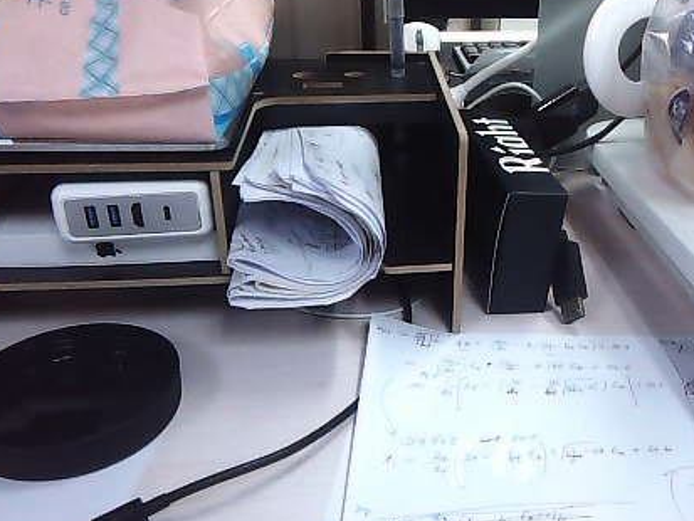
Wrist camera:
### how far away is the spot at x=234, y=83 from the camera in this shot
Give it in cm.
40.2cm.

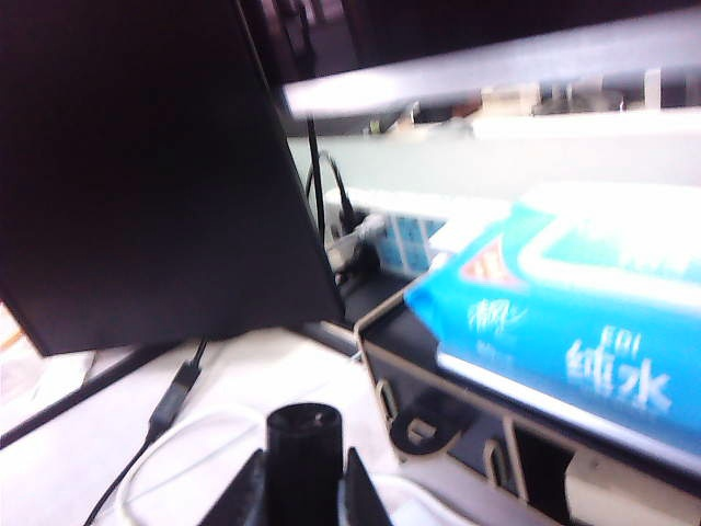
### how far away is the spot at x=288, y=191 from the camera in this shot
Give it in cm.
39.5cm.

